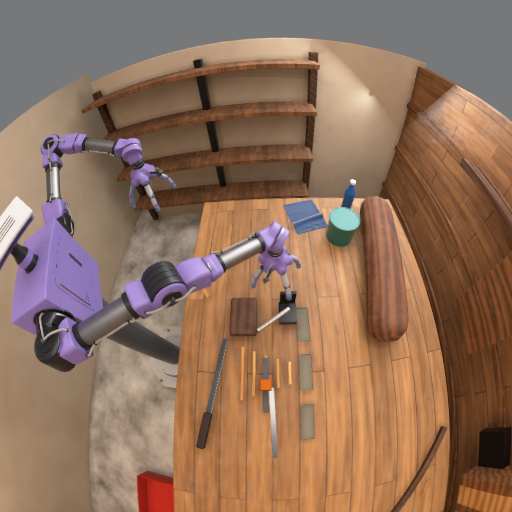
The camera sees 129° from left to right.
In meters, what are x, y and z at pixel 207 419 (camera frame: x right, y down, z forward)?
(-0.197, 0.663, 0.746)

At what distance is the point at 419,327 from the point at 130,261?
2541mm

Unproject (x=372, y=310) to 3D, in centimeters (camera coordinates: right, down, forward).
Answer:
(49.4, 23.1, 86.3)

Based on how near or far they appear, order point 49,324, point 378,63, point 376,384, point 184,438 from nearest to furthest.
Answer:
1. point 49,324
2. point 184,438
3. point 376,384
4. point 378,63

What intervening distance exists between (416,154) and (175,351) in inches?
93.17

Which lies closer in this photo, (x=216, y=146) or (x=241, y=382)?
(x=241, y=382)

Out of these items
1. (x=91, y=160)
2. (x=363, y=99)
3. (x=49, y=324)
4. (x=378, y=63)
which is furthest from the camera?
(x=91, y=160)

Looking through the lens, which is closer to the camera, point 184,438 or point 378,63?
point 184,438

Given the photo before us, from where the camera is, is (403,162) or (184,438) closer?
(184,438)

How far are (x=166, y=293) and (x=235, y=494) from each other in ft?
2.965

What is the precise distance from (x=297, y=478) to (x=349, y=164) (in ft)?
7.611

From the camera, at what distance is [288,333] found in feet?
3.185

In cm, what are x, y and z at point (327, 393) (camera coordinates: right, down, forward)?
(29.9, 57.6, 80.4)

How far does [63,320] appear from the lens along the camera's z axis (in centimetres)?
42.3

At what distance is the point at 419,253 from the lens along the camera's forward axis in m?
1.533

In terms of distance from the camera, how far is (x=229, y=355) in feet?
3.059

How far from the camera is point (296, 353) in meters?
0.917

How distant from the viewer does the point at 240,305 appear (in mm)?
1026

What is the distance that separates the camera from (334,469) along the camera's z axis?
603mm

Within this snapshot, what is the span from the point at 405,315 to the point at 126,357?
2041 mm

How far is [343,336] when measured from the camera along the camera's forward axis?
93.7cm

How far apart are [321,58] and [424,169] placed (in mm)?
1130

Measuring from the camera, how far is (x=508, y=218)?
1.857 feet
